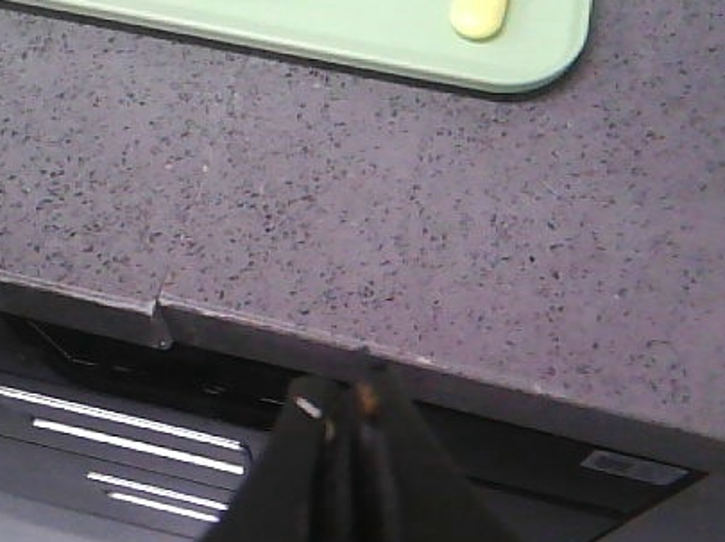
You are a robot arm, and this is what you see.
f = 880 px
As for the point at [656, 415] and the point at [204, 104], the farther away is the point at [204, 104].
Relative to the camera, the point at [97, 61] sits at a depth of 35cm.
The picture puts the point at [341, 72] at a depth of 35cm.
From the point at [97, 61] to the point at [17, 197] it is 7cm.
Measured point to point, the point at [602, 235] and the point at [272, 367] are 14cm apart.
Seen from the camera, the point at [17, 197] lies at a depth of 32cm.
